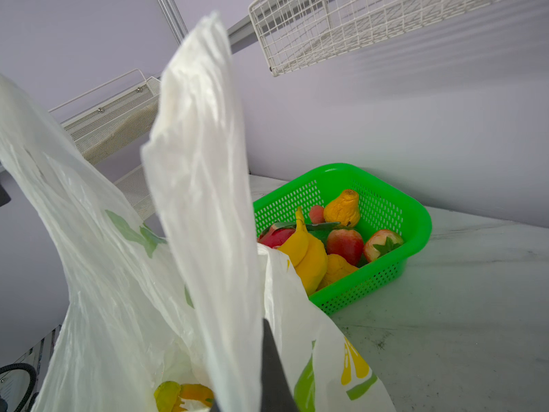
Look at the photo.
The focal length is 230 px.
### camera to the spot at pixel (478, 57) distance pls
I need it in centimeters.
31.7 cm

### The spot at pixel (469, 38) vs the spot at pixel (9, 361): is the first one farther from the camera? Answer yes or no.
no

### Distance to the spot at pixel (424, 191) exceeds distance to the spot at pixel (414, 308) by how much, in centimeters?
12.6 cm

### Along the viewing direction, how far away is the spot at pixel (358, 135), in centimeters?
49.2 cm

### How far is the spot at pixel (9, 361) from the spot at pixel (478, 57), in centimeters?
112.4 cm

